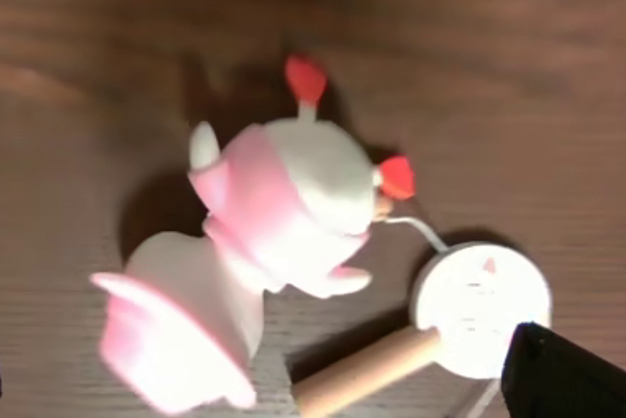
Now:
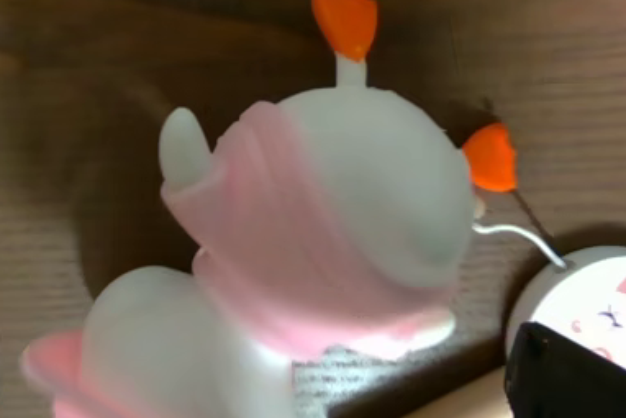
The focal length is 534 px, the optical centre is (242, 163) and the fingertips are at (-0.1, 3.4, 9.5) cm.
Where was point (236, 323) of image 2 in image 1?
[226, 260]
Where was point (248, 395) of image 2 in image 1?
[238, 306]
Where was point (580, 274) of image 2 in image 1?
[455, 256]
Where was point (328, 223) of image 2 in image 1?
[287, 194]
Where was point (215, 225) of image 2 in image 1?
[221, 195]
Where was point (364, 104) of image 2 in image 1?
[314, 128]
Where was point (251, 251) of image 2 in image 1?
[239, 209]
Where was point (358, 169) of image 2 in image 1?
[307, 163]
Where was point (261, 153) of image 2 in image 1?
[251, 154]
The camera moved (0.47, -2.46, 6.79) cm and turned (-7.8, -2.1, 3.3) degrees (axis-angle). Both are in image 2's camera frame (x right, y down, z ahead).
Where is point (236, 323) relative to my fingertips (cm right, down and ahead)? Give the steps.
In image 1: (226, 260)
Lens distortion: small
With the camera's turn undone = (226, 260) rotated by (7.8, 2.1, -3.3) degrees = (249, 186)
Disparity in y = 186 - 323 = -137 px
Pixels from centre = 186 - 163 = 23 px
Depth = (focal length * move down - pixels from centre * move ahead) / disparity = (534 * (-2.46) - 23 * 6.79) / (-137) = (-1313.64 - 156.17) / (-137) = -1469.81 / (-137) = 10.7 cm
Right of the camera = (x - centre x) * depth / focal length = (236 - 242) * 10.7 / 534 = -0.1 cm
Down from the camera = (y - centre y) * depth / focal length = (323 - 163) * 10.7 / 534 = 3.2 cm
Offset = (right, down, depth) - fingertips = (-0.1, 3.2, 10.7) - (-0.1, 3.4, 9.5) = (0.0, -0.2, 1.2) cm
Would the fingertips close on that exact spot? maybe
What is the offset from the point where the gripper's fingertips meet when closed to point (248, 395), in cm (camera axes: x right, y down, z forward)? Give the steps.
In image 1: (238, 306)
Lens distortion: small
With the camera's turn undone = (238, 306) rotated by (7.8, 2.1, -3.3) degrees = (263, 230)
Disparity in y = 230 - 395 = -165 px
Pixels from centre = 230 - 163 = 67 px
Depth = (focal length * move down - pixels from centre * move ahead) / disparity = (534 * (-2.46) - 67 * 6.79) / (-165) = (-1313.64 - 454.93) / (-165) = -1768.57 / (-165) = 10.7 cm
Right of the camera = (x - centre x) * depth / focal length = (248 - 242) * 10.7 / 534 = 0.1 cm
Down from the camera = (y - centre y) * depth / focal length = (395 - 163) * 10.7 / 534 = 4.6 cm
Offset = (right, down, depth) - fingertips = (0.1, 4.6, 10.7) - (-0.1, 3.4, 9.5) = (0.2, 1.2, 1.2) cm
Would the fingertips close on that exact spot? maybe
